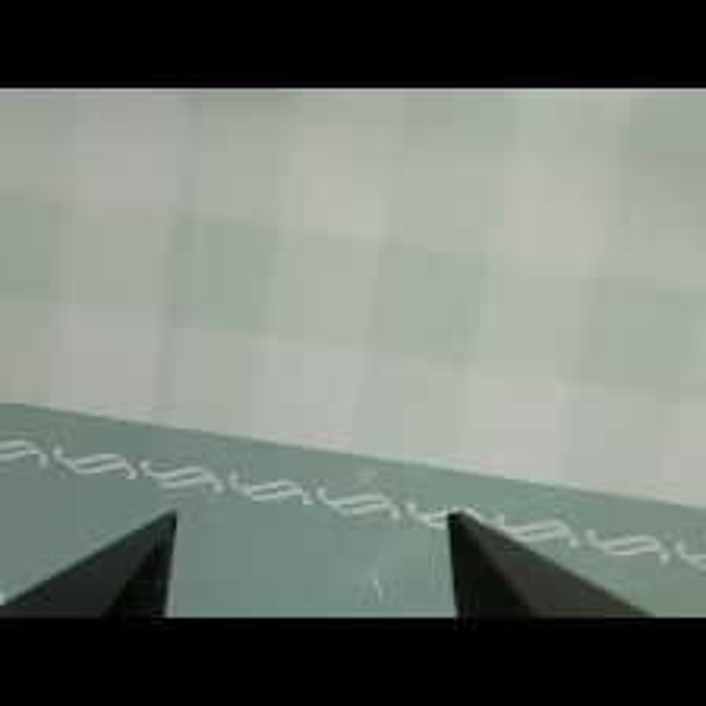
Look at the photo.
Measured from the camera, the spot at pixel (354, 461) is 30.0 cm away.
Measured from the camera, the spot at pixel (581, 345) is 28.8 cm away.
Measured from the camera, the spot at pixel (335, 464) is 30.0 cm away.
